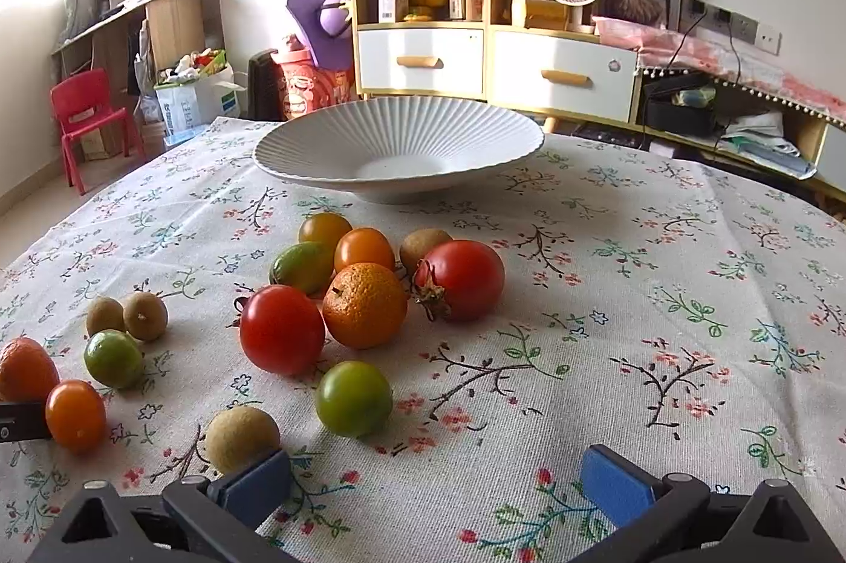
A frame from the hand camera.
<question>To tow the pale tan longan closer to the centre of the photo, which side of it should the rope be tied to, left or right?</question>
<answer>right</answer>
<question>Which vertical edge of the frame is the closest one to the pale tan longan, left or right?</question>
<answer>left</answer>
